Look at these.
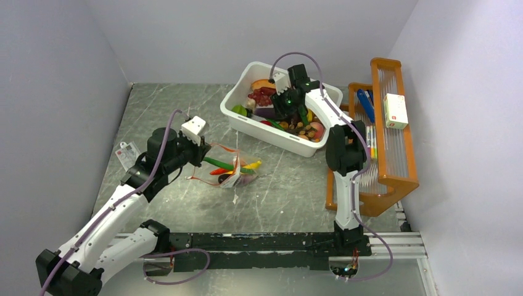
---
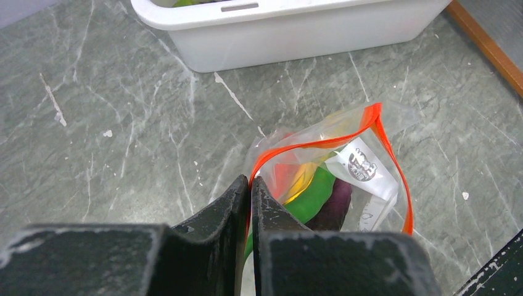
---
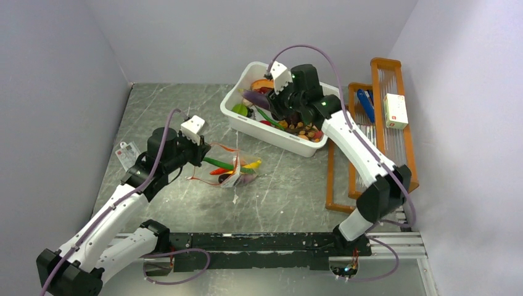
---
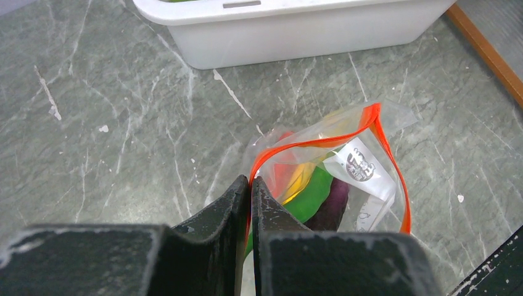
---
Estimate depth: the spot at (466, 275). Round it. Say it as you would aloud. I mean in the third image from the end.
Thirty-three centimetres

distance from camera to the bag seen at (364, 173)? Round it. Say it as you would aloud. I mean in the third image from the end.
Twenty-one centimetres

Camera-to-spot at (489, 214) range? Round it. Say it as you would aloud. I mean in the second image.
Thirty-five centimetres

